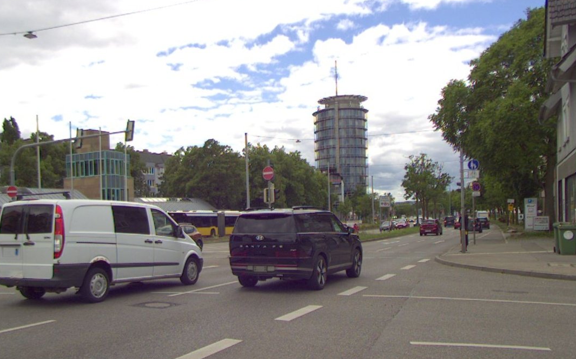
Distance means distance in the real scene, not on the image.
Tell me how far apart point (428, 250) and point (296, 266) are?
1326 cm

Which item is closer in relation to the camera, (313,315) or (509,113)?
(313,315)

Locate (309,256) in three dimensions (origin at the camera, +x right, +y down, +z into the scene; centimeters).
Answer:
(44, 156, 1121)

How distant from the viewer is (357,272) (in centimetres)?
1370

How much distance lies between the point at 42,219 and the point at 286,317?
4393mm

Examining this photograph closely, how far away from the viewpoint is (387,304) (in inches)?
348

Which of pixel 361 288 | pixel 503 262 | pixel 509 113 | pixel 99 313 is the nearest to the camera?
pixel 99 313

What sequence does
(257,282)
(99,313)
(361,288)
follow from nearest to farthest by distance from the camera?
(99,313), (361,288), (257,282)

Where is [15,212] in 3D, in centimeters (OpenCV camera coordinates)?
(-438, 51, 819)

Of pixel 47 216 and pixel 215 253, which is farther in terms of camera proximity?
pixel 215 253

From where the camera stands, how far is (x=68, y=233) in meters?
9.01

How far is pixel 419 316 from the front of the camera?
25.7ft

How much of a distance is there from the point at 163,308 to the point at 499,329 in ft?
15.9

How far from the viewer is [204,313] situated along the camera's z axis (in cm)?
787

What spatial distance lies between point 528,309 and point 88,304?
7.11 m

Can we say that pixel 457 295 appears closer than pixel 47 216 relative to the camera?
No

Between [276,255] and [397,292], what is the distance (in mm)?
2356

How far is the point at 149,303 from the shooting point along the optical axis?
8.70 m

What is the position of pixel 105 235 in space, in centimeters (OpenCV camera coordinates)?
(-350, 102, 987)

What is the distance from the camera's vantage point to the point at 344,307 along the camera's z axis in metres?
8.42

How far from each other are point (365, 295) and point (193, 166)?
6912 cm

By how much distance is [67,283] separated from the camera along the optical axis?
350 inches

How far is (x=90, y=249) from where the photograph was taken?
9.46 metres
